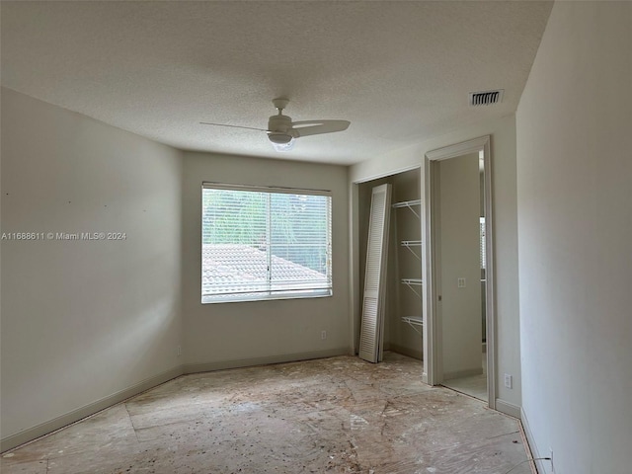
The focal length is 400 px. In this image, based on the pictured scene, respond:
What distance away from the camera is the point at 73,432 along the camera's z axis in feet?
10.6

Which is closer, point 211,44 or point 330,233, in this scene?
point 211,44

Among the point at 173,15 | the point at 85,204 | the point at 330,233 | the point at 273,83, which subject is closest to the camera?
the point at 173,15

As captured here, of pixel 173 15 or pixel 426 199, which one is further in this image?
pixel 426 199

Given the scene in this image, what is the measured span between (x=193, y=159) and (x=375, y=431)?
3.61m

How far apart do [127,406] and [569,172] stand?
4.00 meters

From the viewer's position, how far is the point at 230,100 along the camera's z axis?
3.12 m

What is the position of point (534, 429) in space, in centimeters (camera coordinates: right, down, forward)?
(148, 130, 271)

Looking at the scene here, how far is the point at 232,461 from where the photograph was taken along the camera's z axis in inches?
108

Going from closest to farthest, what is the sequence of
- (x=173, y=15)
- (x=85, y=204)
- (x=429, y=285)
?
1. (x=173, y=15)
2. (x=85, y=204)
3. (x=429, y=285)

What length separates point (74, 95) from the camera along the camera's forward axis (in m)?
3.06

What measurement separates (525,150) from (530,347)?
4.62ft

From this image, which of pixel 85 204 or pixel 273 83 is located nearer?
pixel 273 83

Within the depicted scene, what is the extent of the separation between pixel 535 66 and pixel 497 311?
2.04 m

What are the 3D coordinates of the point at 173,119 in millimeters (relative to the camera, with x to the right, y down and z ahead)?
(-1296, -1063, 3623)

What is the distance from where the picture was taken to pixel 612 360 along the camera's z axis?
129 centimetres

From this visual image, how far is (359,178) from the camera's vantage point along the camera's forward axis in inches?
217

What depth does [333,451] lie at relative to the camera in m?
2.85

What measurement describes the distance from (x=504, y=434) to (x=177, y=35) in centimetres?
355

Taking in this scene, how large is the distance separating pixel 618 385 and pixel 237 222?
436 centimetres

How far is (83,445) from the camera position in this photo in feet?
9.80

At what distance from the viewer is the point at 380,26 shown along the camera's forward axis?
2074 millimetres

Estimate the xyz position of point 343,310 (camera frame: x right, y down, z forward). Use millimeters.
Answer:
(387, 1048, 5680)
